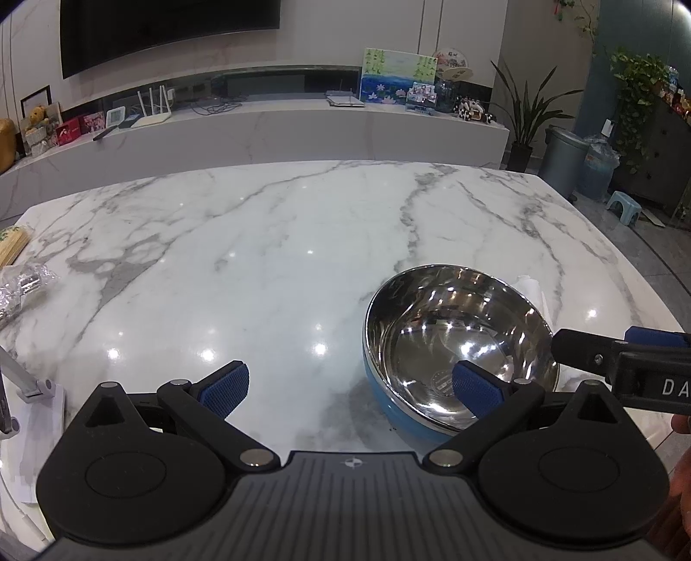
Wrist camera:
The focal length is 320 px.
### So is the spot at [513, 233] further from the camera than 87 cm, would you say?
Nope

### camera distance: the spot at [159, 451] less than the spot at [293, 58]?
Yep

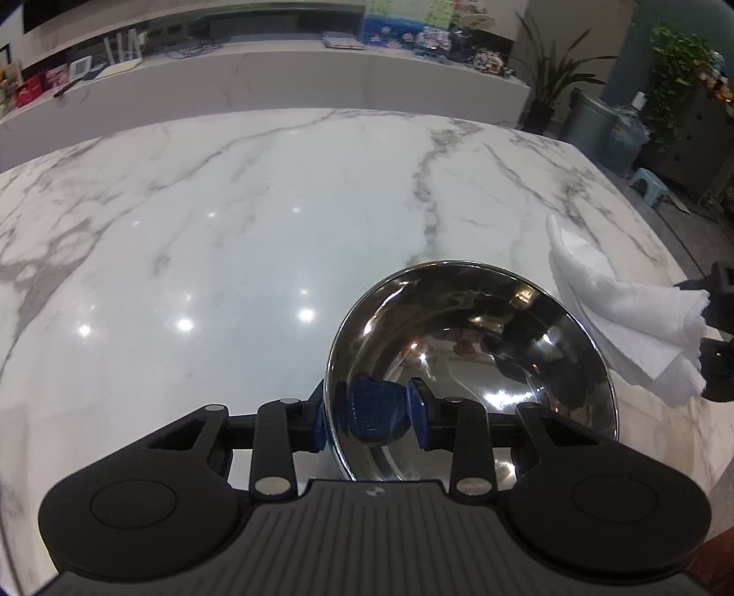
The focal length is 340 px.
### So is the spot at [416, 53] further from the camera than 300 cm, would you say?
Nope

### camera distance: the spot at [138, 408] less than the spot at [397, 49]?
Yep

